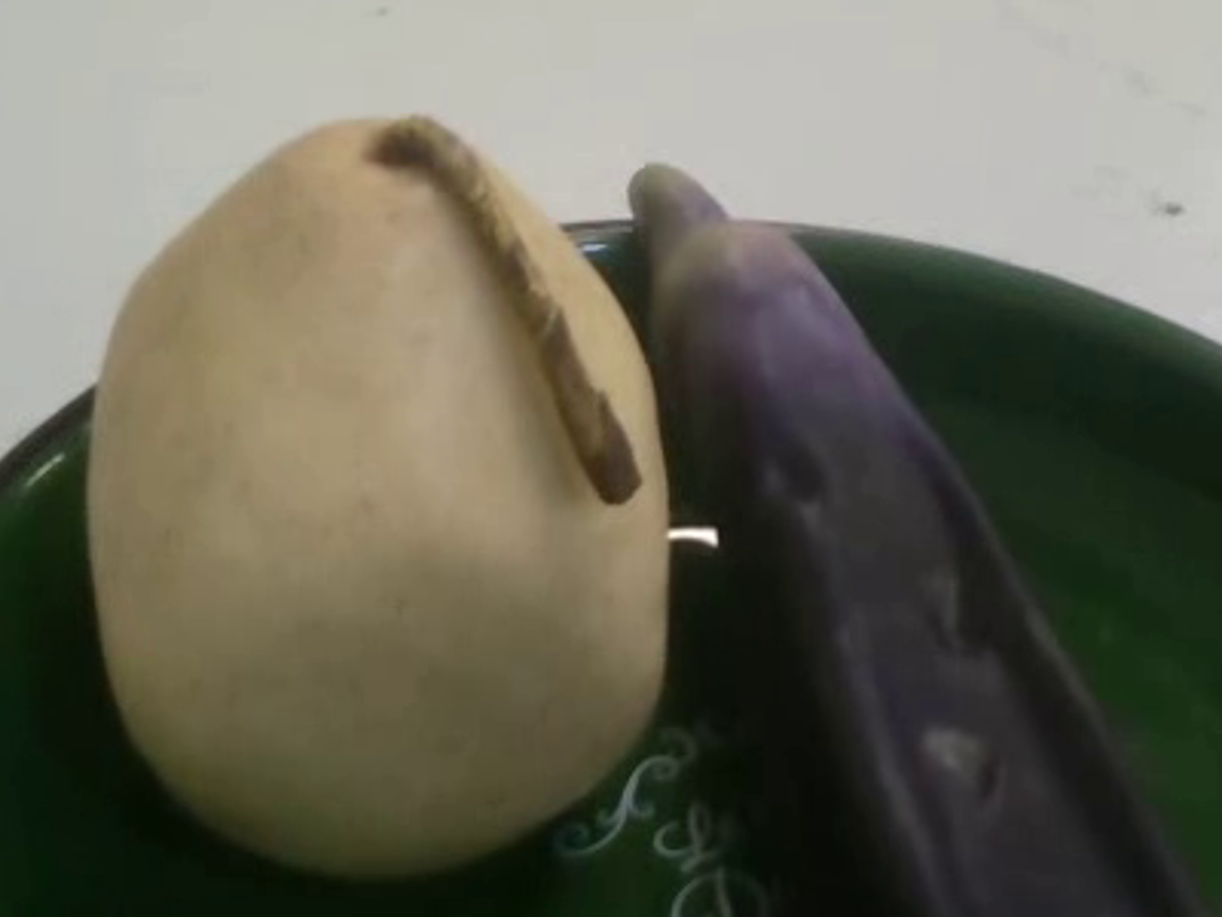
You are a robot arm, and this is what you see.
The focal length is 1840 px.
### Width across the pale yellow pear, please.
about 6.2 centimetres

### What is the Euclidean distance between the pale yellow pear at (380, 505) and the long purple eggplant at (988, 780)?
about 7.5 centimetres

